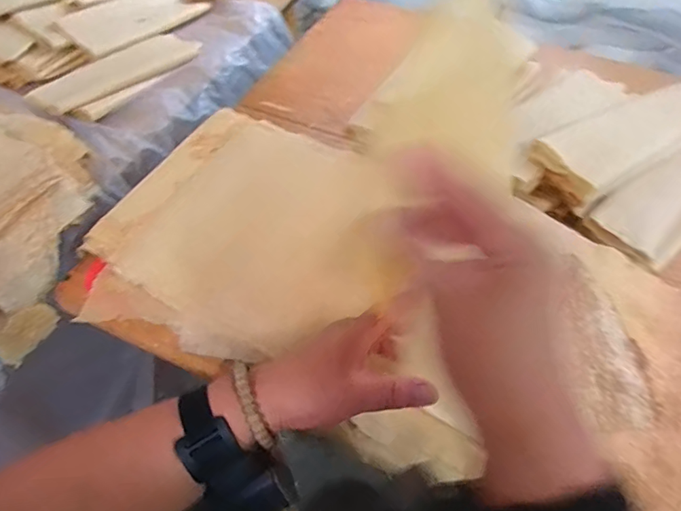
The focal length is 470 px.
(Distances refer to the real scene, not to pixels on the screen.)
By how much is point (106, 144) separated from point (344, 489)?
0.729 metres

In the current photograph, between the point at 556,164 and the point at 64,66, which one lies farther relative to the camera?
the point at 64,66

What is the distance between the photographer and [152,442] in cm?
30.8

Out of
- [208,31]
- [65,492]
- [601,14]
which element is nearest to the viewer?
[65,492]

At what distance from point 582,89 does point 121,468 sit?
73.5 centimetres

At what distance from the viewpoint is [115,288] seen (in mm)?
526

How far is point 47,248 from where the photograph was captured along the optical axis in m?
0.566

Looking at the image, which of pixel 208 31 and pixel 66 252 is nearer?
pixel 66 252

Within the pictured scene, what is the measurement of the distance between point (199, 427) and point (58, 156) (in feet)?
1.548

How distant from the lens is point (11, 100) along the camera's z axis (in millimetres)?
772

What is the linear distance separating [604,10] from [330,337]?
124.5 centimetres

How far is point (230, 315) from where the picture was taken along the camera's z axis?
50.8 centimetres

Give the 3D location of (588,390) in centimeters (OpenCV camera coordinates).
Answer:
(24.1, 13.2, 43.8)

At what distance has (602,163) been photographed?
55.2 cm

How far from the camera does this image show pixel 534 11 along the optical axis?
50.96 inches

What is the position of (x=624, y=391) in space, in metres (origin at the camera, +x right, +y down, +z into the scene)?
(0.275, 0.133, 0.435)

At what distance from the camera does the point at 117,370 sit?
67.4 centimetres

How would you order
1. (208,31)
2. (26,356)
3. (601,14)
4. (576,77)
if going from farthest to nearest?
(601,14)
(208,31)
(576,77)
(26,356)

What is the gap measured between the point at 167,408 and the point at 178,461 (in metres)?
0.038

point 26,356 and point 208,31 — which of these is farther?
point 208,31

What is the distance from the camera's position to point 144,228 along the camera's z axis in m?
0.572

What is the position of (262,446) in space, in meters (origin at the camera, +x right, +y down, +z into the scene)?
(-0.055, 0.135, 0.323)

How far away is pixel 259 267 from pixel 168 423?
0.243m
